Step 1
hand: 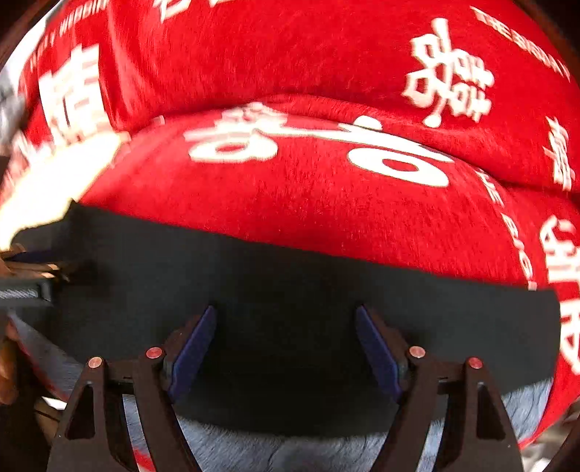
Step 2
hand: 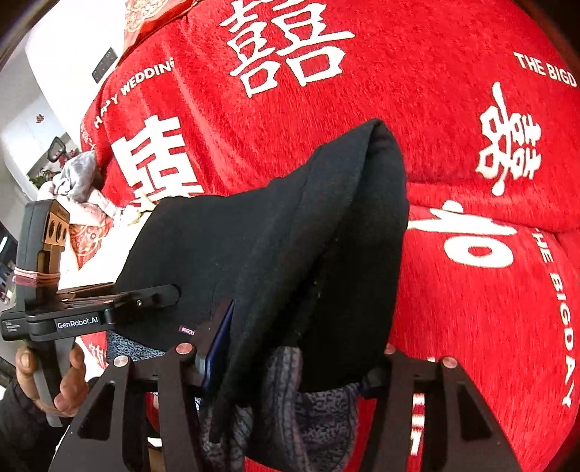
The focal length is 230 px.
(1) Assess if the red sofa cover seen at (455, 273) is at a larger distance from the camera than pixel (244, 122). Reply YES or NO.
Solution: NO
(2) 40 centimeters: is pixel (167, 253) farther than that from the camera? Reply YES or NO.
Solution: NO
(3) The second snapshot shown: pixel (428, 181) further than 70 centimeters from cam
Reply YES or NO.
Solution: NO
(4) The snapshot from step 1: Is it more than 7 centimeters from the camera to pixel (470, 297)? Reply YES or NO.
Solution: YES
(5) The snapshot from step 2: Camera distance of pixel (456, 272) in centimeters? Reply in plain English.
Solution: Roughly 23 centimeters.
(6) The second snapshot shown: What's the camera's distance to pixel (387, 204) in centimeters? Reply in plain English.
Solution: About 9 centimeters from the camera.
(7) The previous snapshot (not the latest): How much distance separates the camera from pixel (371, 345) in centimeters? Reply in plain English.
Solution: That's 9 centimeters.
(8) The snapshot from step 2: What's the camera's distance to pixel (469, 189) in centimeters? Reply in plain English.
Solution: Somewhere near 31 centimeters.
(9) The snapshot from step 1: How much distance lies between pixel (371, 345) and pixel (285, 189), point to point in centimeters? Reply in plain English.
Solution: Roughly 15 centimeters in a straight line.
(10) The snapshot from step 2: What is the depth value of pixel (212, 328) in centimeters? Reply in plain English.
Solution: Pixel (212, 328) sits about 9 centimeters away.
